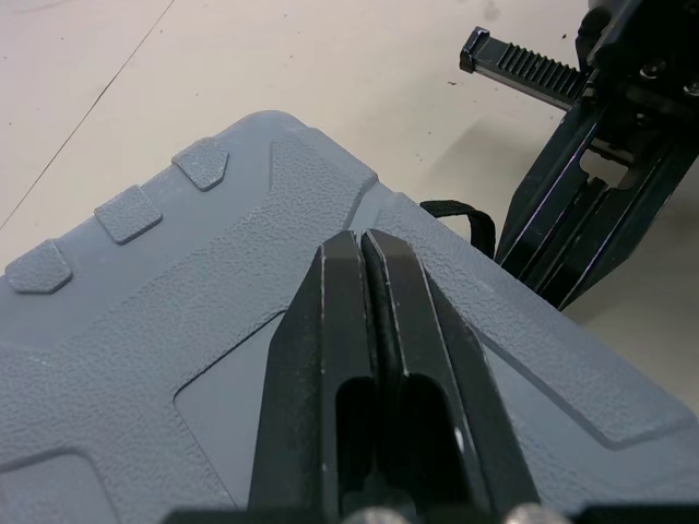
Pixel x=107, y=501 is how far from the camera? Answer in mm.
87
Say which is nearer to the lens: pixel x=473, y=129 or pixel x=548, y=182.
pixel x=548, y=182
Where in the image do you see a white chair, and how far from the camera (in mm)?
not visible
